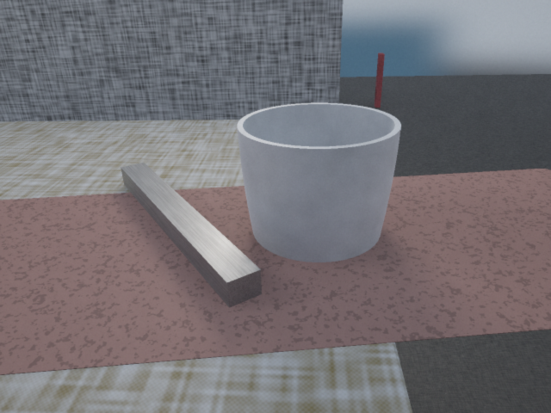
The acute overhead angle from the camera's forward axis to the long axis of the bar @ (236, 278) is 32 degrees.
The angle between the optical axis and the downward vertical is 63 degrees.
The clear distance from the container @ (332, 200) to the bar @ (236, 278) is 29 mm.
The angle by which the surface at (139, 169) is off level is 0 degrees.
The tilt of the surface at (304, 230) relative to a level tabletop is 84 degrees.
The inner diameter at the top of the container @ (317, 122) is 113 mm.
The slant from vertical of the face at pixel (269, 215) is 6 degrees.
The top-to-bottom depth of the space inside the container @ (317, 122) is 88 mm.
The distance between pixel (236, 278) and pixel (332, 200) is 82 mm.
